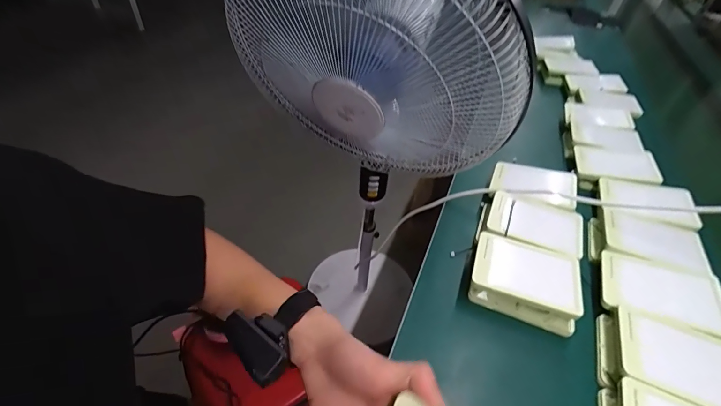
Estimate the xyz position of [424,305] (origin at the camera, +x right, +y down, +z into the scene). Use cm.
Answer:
(8.9, 14.2, 49.0)

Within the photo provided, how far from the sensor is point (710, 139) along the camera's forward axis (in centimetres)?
135.3

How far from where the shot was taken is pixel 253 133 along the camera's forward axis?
0.769 meters

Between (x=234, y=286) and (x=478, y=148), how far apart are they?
1.332 feet

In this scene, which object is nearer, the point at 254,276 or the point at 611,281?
the point at 254,276

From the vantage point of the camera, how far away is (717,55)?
147.3 centimetres

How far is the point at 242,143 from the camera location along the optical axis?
0.825 metres

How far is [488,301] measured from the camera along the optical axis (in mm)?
485

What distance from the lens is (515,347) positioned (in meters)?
0.458

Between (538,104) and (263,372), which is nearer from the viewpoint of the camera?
(263,372)

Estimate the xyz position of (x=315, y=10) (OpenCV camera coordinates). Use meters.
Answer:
(-0.049, -0.211, 0.390)

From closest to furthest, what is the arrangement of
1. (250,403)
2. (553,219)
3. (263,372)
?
(263,372) → (553,219) → (250,403)

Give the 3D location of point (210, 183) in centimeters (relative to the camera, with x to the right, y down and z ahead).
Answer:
(-41.2, -5.3, 97.5)

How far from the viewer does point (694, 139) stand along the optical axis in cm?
143.0

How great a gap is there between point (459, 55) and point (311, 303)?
0.364m

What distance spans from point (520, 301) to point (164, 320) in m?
0.689

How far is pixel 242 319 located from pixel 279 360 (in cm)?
5.3

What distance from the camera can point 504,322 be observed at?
18.80 inches

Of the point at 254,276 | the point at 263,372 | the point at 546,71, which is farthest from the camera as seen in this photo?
the point at 546,71

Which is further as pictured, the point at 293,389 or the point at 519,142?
the point at 519,142

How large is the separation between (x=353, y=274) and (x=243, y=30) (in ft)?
3.092

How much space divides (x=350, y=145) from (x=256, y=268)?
349 mm

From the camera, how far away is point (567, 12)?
155.0 centimetres
